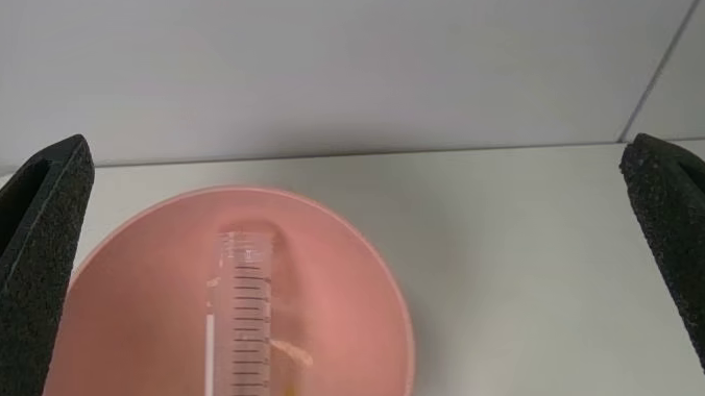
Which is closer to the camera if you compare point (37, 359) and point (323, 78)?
point (37, 359)
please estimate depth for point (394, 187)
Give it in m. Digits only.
0.392
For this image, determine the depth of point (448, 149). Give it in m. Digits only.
0.406
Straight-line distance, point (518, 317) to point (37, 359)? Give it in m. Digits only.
0.297
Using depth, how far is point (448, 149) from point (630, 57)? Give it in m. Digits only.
0.111
